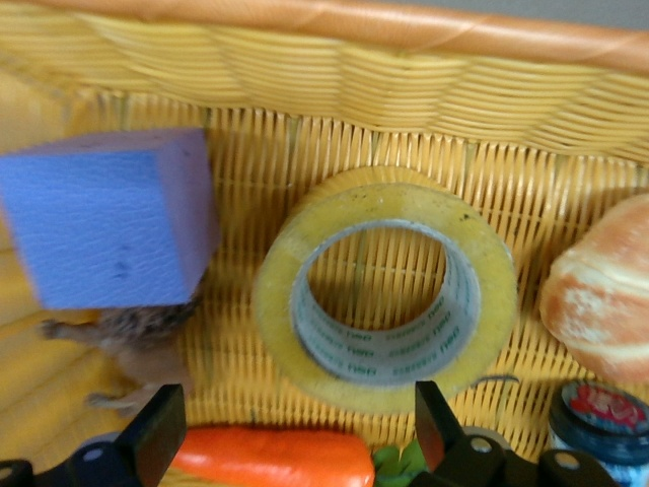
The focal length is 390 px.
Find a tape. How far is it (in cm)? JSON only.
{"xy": [357, 369], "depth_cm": 18.8}
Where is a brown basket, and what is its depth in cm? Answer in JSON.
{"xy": [523, 114], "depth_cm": 15.4}
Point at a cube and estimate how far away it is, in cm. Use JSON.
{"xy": [112, 212], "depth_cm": 14.1}
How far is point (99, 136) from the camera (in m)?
0.177
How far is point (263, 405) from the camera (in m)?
0.243
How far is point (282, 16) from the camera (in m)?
0.118
